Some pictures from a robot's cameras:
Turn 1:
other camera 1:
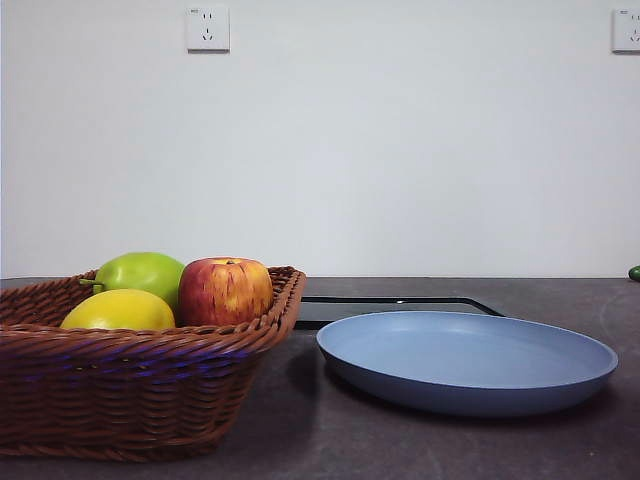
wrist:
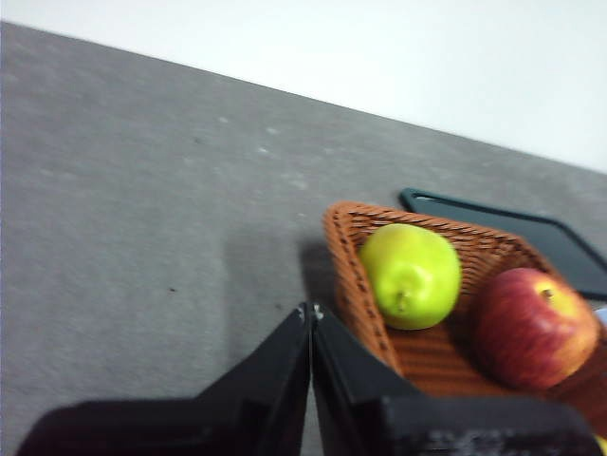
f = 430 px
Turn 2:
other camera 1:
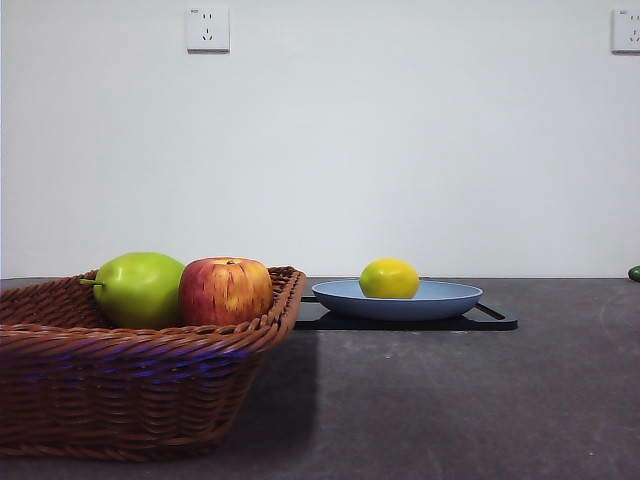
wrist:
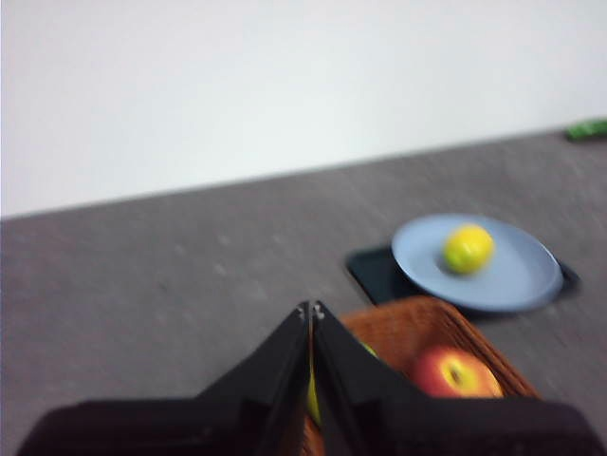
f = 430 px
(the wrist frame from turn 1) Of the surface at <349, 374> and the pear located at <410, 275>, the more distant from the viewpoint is the pear located at <410, 275>.
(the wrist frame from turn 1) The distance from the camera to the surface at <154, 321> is 10.3 inches.
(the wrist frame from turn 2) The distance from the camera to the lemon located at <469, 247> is 21.3 inches.
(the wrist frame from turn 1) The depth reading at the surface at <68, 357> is 8.9 inches.
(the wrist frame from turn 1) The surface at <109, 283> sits 10.8 inches from the camera.
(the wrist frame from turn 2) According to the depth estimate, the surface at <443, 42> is 32.6 inches from the camera.
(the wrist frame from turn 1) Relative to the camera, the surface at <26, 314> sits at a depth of 9.4 inches.
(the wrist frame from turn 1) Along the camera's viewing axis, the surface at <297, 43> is 27.9 inches out.
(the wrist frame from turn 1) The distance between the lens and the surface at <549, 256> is 20.1 inches.
